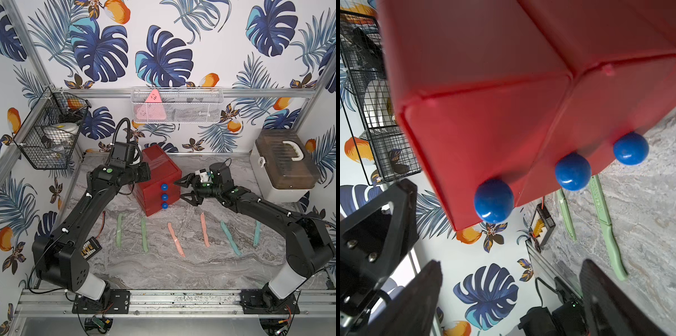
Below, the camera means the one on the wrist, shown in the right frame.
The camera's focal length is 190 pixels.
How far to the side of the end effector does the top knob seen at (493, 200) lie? 14 mm to the left
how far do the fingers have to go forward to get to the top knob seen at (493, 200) Around 45 mm
